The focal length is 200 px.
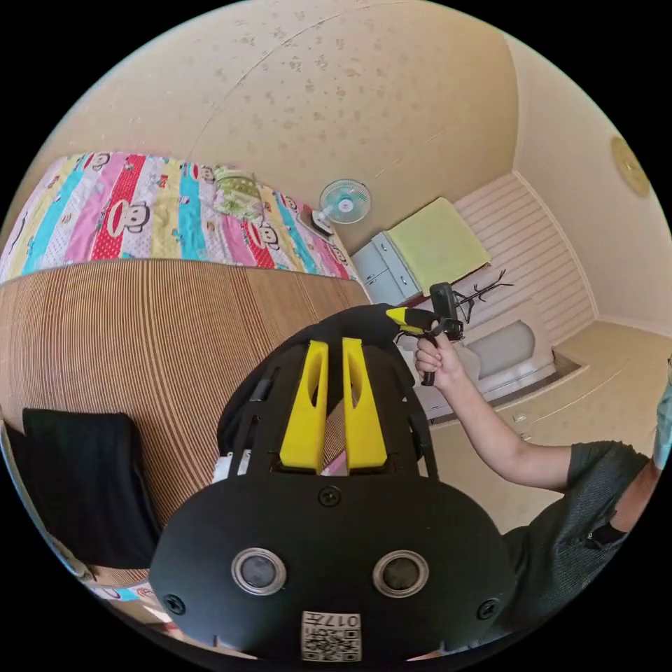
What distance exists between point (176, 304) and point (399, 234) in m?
2.499

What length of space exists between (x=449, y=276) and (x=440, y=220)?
0.716m

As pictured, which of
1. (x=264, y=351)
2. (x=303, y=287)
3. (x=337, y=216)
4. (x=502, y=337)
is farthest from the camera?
(x=502, y=337)

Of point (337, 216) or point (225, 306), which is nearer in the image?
point (225, 306)

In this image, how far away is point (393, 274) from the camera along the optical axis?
2.233 metres

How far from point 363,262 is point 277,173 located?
157.0 centimetres

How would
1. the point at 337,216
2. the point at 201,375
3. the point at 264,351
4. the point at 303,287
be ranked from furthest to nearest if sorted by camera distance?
the point at 337,216, the point at 303,287, the point at 264,351, the point at 201,375

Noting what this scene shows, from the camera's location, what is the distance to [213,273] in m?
0.591

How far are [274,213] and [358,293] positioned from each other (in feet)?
2.574

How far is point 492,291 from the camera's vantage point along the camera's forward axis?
1.911 m

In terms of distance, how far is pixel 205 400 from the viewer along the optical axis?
431 mm

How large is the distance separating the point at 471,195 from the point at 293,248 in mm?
2531

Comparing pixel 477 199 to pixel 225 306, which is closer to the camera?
pixel 225 306

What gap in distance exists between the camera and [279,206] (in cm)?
112.3

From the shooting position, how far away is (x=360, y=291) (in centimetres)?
140.9

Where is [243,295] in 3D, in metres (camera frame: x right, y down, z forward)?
(-0.348, -0.173, 0.658)

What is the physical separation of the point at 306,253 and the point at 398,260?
4.821 ft

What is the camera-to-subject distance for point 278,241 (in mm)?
955

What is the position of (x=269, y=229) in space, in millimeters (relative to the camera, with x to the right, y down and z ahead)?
(-378, -621, 940)

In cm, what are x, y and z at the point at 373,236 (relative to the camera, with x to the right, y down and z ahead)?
(44.8, -138.2, 231.3)

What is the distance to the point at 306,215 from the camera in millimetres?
1359

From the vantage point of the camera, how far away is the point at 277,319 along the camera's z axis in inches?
29.15
